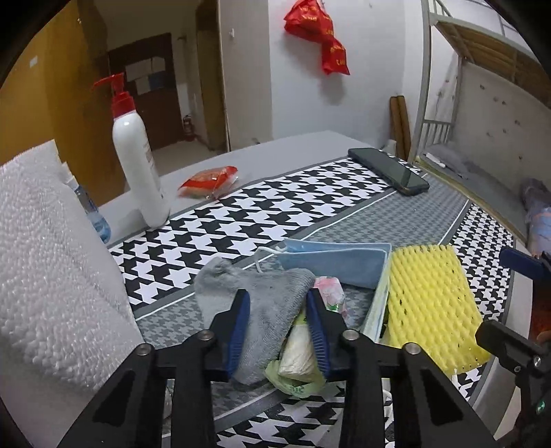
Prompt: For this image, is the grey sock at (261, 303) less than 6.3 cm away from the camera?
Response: no

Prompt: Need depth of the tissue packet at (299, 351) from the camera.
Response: 9.7 cm

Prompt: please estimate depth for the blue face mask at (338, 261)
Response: 15.4 cm

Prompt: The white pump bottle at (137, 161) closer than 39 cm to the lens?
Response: yes

